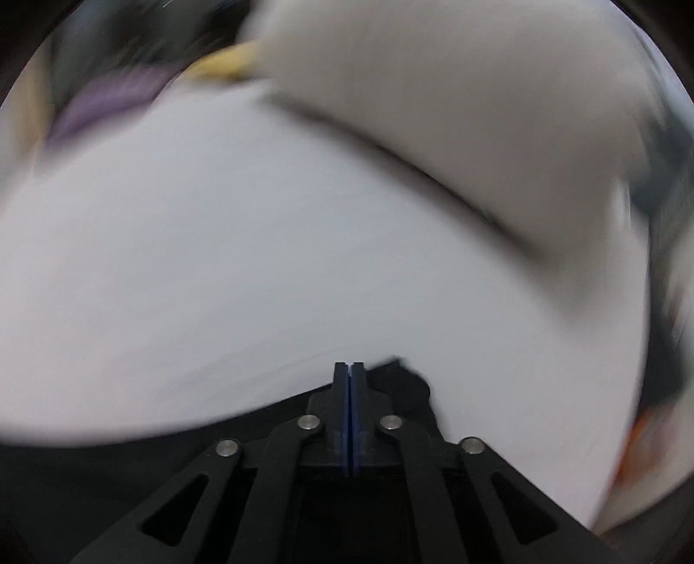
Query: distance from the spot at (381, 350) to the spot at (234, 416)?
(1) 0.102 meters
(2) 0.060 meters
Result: (1)
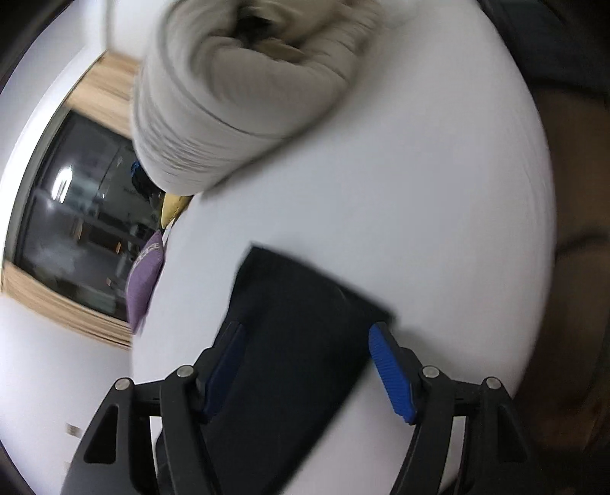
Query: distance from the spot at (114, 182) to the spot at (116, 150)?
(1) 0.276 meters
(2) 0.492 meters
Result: (2)
